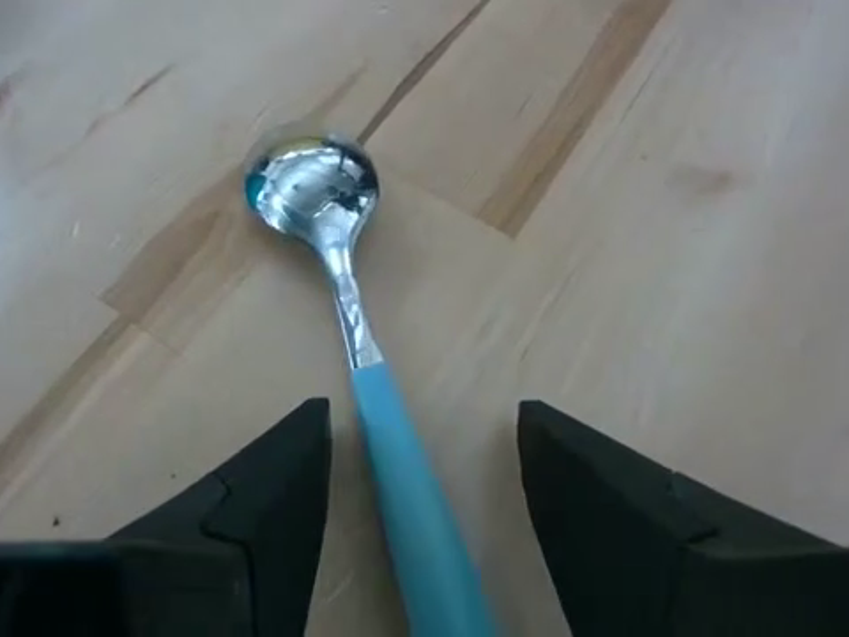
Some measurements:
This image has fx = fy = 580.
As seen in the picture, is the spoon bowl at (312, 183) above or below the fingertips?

above

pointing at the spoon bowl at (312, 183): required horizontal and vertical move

0.023 m to the left, 0.042 m up

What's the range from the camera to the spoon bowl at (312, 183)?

0.123 m

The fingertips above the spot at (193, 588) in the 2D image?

yes

